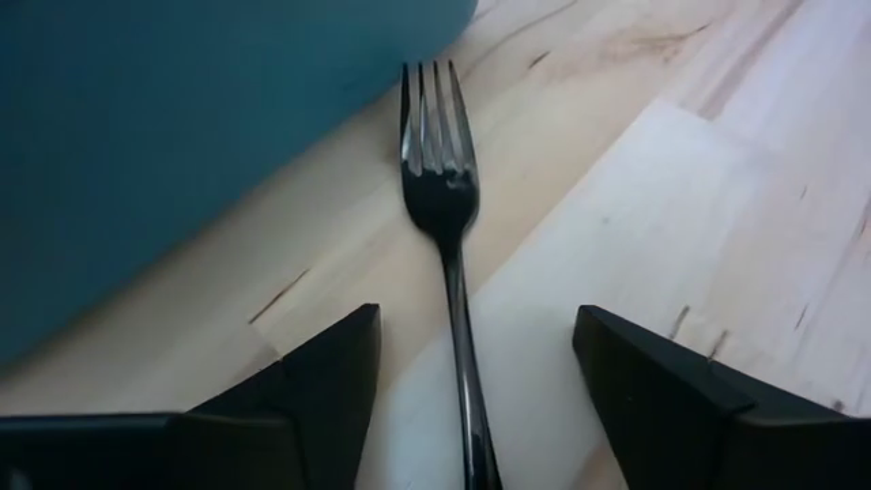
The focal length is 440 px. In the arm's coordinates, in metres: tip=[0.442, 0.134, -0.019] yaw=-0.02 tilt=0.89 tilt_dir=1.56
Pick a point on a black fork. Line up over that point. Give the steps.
Black fork: pixel (442, 204)
Spot straight below the gripper: (480, 326)
Gap right in the image ≈ -0.009 m
Gap up in the image ≈ 0.019 m
Image right, in the arm's axes = (cos(yaw), sin(yaw)) = (cos(-0.02), sin(-0.02)) = (1.000, -0.020)
Image up, in the arm's axes = (-sin(yaw), cos(yaw)) = (0.020, 1.000)
Move = gap right × image right + gap up × image up = -0.009 × (1.000, -0.020) + 0.019 × (0.020, 1.000) = (-0.009, 0.019) m
Target = tip + move = (0.442, 0.134) + (-0.009, 0.019) = (0.433, 0.153) m
Length of the move = √((-0.009)² + 0.019²) = 0.021 m
Lined up already (within 0.02 m)? 0.021 ≥ 0.02, so no
